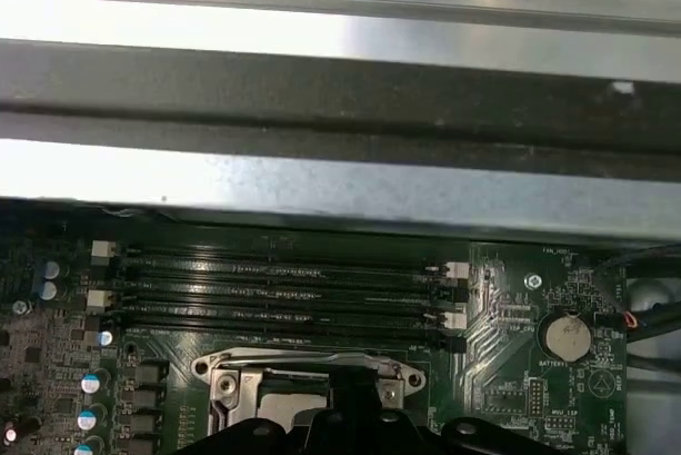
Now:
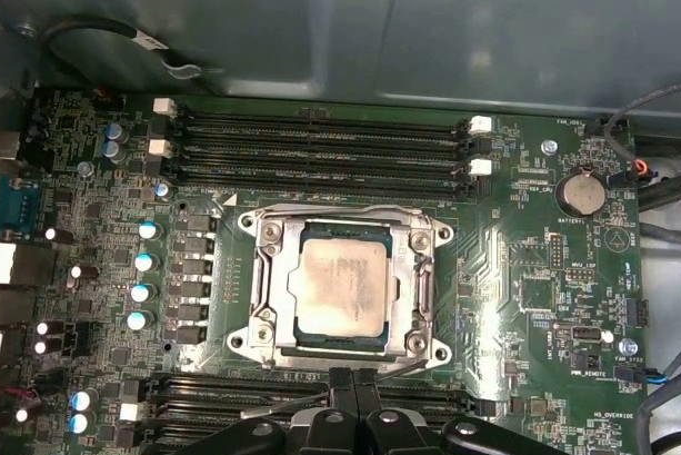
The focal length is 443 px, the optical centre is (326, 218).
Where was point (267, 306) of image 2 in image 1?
out of view
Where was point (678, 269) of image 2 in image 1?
[666, 404]
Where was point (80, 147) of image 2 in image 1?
[16, 281]
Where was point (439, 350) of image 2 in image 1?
out of view
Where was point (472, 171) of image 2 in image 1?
[446, 324]
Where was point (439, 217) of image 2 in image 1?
[410, 361]
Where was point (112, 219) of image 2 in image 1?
[54, 364]
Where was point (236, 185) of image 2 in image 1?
[188, 326]
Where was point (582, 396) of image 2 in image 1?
out of view
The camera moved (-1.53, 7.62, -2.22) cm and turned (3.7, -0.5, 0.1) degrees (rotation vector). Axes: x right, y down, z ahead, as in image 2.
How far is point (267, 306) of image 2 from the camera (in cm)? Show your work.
Match in image 1: out of view, so can't triangulate
Estimated depth ≈ 20.1 cm
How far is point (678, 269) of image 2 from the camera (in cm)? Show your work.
Match in image 1: (666, 404)
Lens distortion: small
Corrected for the turn = (666, 404) rotated by (-3.7, 0.5, -0.1) degrees = (683, 439)
Shift in y = 439 − 269 = 170 px
Pixels from centre = 439 − 218 = 221 px
Depth = (focal length × move down − pixels from centre × move ahead) ÷ shift = (443 × 7.62 − 221 × (-2.22)) ÷ 170 = (3375.66 − (-490.62)) ÷ 170 = 3866.28 ÷ 170 = 22.7 cm
